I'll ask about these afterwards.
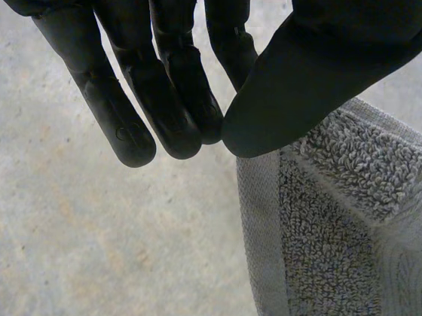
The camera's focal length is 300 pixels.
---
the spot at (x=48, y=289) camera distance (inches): 24.5
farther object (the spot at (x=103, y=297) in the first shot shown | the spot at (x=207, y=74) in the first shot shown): spot at (x=207, y=74) in the first shot shown
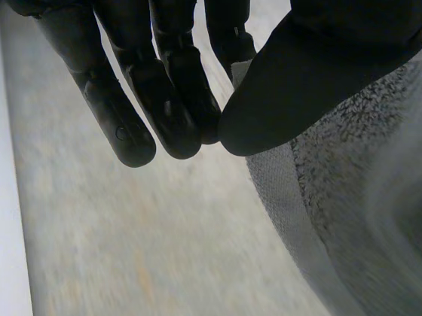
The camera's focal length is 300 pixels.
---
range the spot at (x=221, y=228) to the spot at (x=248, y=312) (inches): 6.4
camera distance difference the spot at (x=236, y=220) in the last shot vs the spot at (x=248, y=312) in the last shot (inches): 3.3
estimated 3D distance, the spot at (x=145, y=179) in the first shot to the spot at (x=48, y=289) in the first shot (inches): 12.2
